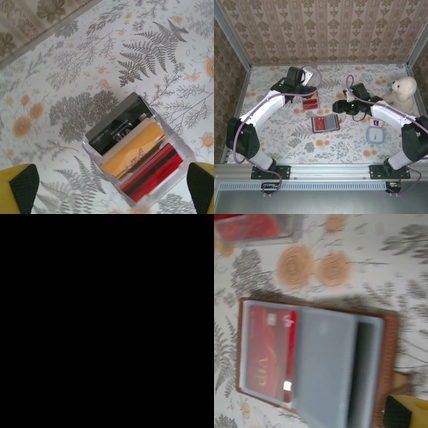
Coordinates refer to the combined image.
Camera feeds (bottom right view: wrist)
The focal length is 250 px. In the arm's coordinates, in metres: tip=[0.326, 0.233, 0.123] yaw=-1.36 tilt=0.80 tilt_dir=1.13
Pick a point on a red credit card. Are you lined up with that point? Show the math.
Red credit card: at (268, 352)
Where the gripper would land if it went straight down: (387, 364)
Offset right in the image ≈ -0.108 m
Offset up in the image ≈ 0.002 m
Image right, in the arm's axes = (cos(yaw), sin(yaw)) = (cos(-1.36), sin(-1.36)) = (0.209, -0.978)
Image up, in the arm's axes = (-sin(yaw), cos(yaw)) = (0.978, 0.209)
Move = offset right × image right + offset up × image up = -0.108 × (0.209, -0.978) + 0.002 × (0.978, 0.209) = (-0.021, 0.106) m
New position = tip + move = (0.326, 0.233) + (-0.021, 0.106) = (0.305, 0.339) m
Length of the move = √((-0.021)² + 0.106²) = 0.108 m
Lined up (within 0.02 m)? 0.108 ≥ 0.02, so no
